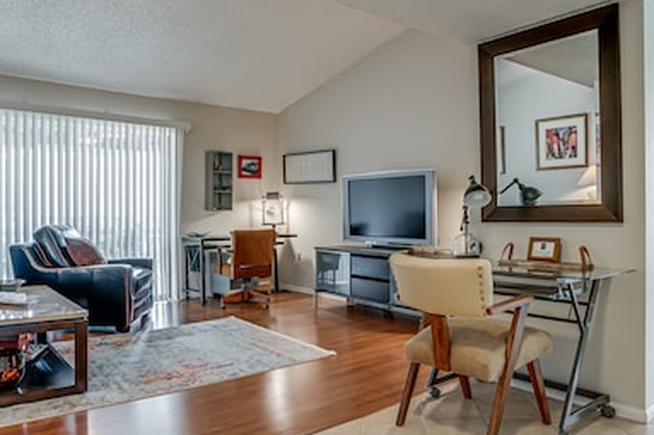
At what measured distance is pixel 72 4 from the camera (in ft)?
12.8

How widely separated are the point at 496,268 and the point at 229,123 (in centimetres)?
463

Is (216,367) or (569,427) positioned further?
(216,367)

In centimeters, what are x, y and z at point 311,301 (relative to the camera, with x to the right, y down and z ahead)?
(-18, 96, 583)

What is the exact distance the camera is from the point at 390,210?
16.5ft

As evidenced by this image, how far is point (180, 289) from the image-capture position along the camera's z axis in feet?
19.5

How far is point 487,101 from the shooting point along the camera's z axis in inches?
125

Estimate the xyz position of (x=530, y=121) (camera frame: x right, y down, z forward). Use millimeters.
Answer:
(1188, -564, 2998)

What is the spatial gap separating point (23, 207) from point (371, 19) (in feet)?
12.8

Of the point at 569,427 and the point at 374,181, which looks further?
the point at 374,181

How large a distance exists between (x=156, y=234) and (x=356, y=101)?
109 inches

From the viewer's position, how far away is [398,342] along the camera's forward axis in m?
4.04

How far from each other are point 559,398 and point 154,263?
432cm

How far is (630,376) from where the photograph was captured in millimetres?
2591

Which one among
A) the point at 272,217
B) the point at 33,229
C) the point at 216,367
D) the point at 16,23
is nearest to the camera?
the point at 216,367

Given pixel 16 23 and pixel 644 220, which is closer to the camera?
pixel 644 220

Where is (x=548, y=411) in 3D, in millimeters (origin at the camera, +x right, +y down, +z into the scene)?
(1083, 951, 2540)

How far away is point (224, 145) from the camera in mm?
6396

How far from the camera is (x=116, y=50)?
15.4ft

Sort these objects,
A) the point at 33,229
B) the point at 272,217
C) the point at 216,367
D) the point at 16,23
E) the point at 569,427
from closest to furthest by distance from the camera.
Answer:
the point at 569,427 → the point at 216,367 → the point at 16,23 → the point at 33,229 → the point at 272,217

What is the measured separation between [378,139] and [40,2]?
333 centimetres

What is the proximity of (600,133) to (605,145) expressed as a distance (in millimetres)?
72

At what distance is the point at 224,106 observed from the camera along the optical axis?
20.9ft
